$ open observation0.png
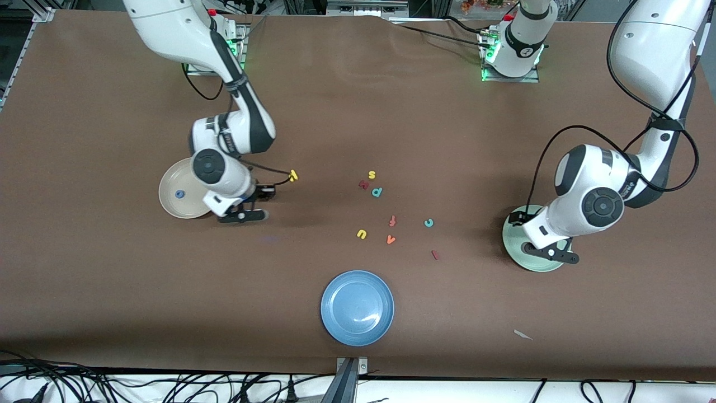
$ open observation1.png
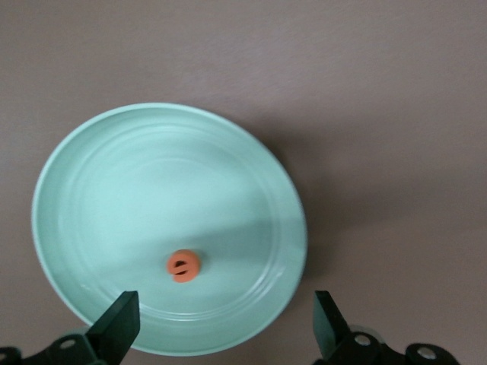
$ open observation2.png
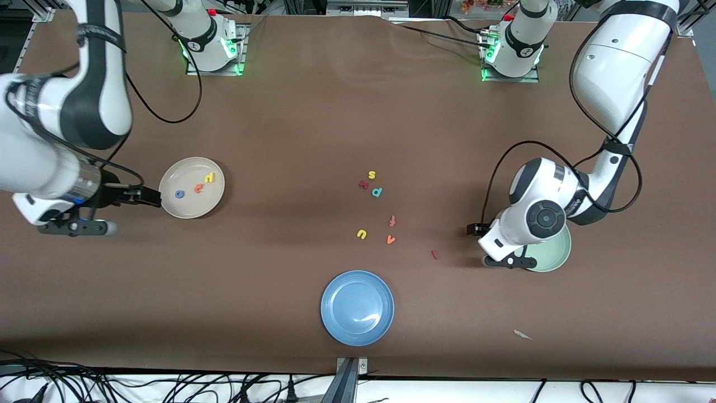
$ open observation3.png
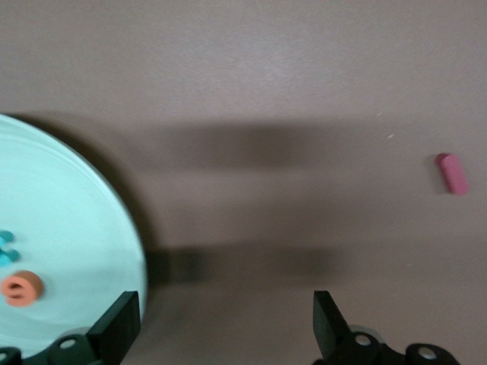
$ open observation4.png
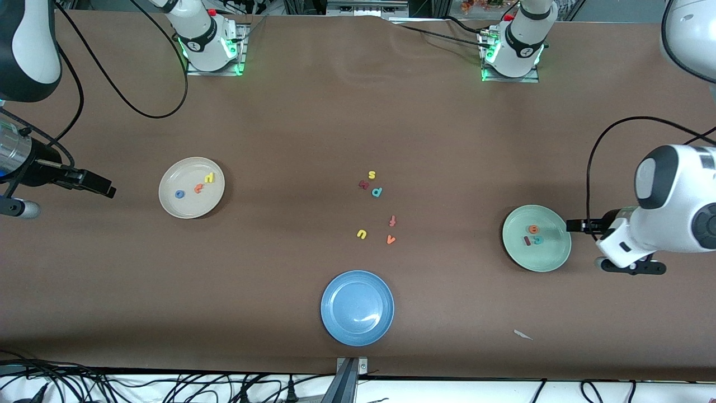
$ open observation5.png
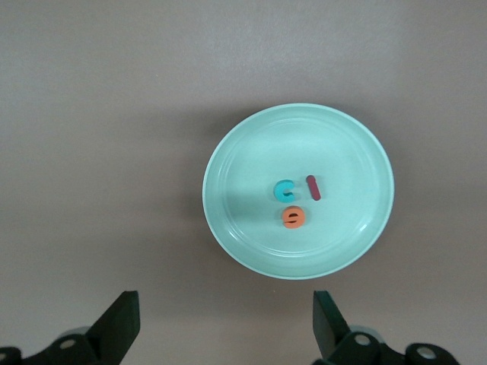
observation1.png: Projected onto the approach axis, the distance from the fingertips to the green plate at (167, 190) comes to 5.8 centimetres.
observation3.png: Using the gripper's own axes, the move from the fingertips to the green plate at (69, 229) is 10.8 centimetres left, 3.0 centimetres up and 3.4 centimetres forward.
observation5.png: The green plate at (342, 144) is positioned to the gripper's right.
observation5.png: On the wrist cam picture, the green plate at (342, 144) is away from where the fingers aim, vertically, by 9.2 centimetres up.
